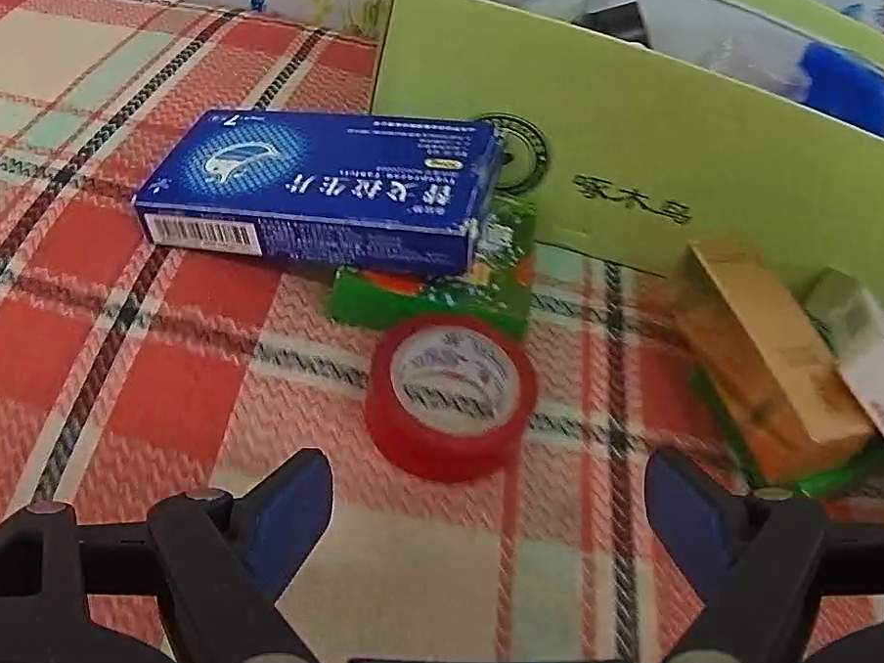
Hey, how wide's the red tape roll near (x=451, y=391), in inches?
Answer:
approx. 1.8 inches
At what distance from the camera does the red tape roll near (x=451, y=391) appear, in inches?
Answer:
approx. 7.6 inches
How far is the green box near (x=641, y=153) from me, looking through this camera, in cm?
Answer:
approx. 24.2 centimetres
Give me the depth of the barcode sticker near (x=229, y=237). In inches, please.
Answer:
approx. 8.4 inches
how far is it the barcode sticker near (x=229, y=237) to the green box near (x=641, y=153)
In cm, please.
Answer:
approx. 13.8 centimetres
